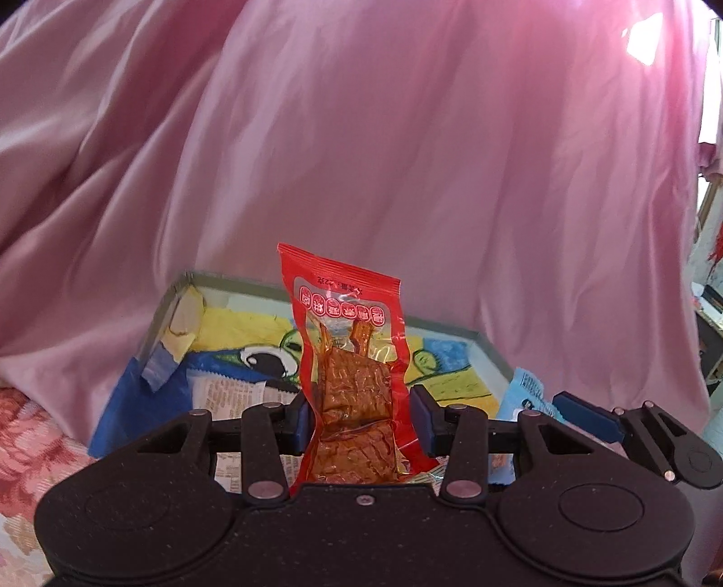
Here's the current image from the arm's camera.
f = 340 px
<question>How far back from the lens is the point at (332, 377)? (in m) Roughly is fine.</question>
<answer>0.14 m</answer>
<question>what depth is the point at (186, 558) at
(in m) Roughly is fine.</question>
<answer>0.04 m</answer>
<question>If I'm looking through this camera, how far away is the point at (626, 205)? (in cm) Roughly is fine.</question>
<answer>33 cm</answer>
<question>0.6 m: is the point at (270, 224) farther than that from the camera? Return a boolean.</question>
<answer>False</answer>
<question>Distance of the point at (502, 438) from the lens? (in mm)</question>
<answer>87 mm</answer>
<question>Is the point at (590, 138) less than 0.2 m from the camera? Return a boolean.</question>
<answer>False</answer>
